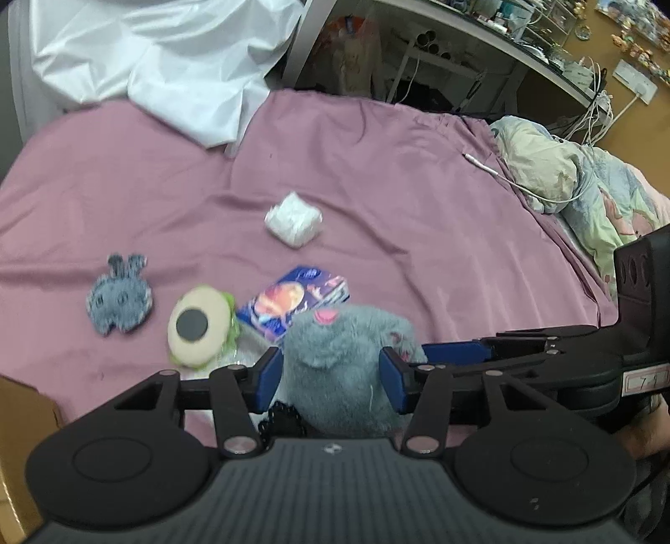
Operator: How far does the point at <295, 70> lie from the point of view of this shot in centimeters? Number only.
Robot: 57.5
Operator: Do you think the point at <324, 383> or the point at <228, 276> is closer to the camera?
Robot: point at <324, 383>
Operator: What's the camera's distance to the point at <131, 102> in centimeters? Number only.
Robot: 35.0
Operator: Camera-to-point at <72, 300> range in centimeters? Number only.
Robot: 20.2
